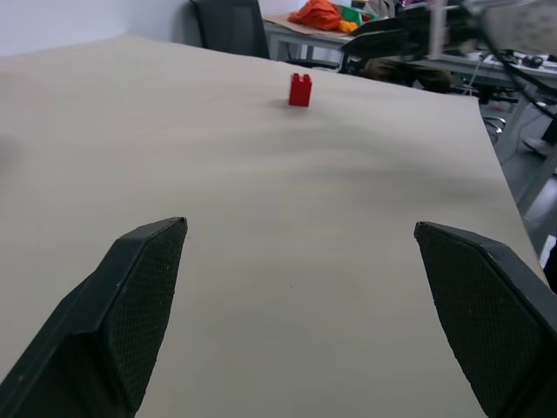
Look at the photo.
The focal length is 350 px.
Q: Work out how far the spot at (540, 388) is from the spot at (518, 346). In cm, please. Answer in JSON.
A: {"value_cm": 0.7}
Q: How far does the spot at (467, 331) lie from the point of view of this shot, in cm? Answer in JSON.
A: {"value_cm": 7.4}
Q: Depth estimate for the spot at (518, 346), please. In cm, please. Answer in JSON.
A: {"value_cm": 6.1}
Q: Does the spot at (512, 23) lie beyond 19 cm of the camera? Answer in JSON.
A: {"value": true}
